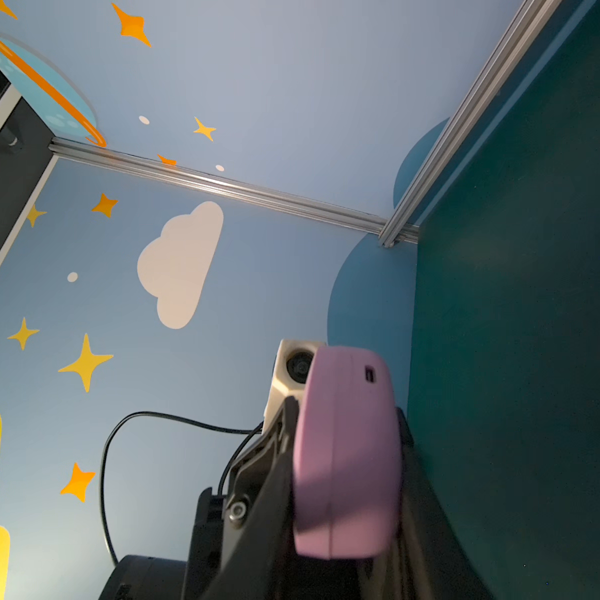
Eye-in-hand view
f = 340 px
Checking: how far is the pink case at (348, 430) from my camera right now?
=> 8 centimetres
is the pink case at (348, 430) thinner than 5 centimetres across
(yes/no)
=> yes
